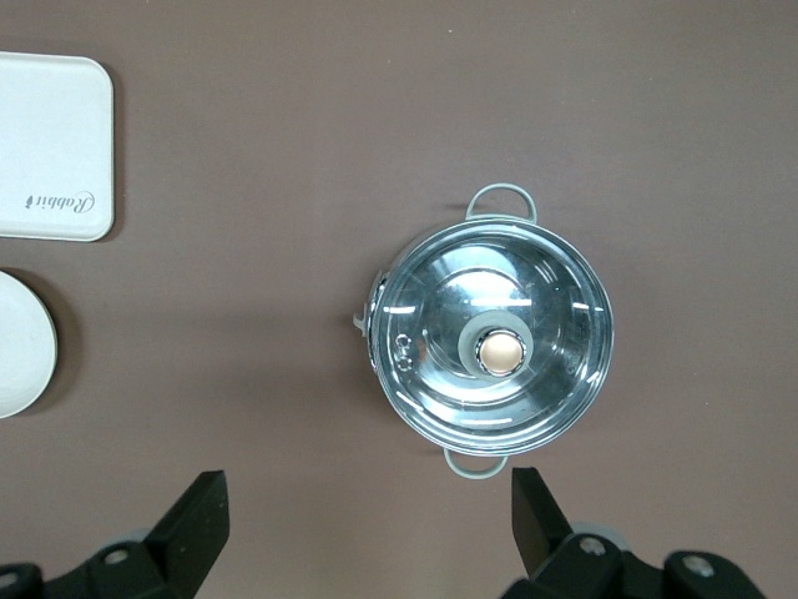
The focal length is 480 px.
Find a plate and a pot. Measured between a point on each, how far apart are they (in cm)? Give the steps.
Plate: at (29, 352), depth ≈ 61.1 cm
Pot: at (486, 323), depth ≈ 44.3 cm
Difference across the image ≈ 55.6 cm
Depth difference = 61.1 - 44.3 = 16.8 cm
Distance = √(difference across the image² + depth difference²) = √(55.6² + 16.8²) = 58.1 cm
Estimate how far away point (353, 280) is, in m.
0.611
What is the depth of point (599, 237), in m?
0.598
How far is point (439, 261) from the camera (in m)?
0.567
